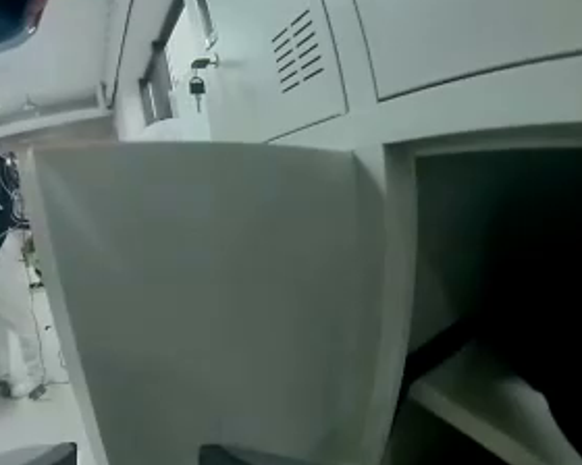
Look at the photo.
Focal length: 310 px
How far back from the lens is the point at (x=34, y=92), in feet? Its depth is about 10.6 feet.
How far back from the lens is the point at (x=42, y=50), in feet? Its depth is about 8.3 feet.
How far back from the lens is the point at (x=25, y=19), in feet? Its depth is about 0.5 feet.
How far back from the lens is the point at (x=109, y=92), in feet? Its depth is about 13.0 feet.
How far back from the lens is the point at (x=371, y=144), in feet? Its depth is about 0.9 feet.
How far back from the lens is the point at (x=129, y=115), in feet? Its depth is about 12.1 feet.
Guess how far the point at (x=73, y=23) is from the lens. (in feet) 7.9 feet or so.
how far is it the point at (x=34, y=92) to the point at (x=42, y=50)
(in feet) Looks like 3.5 feet.
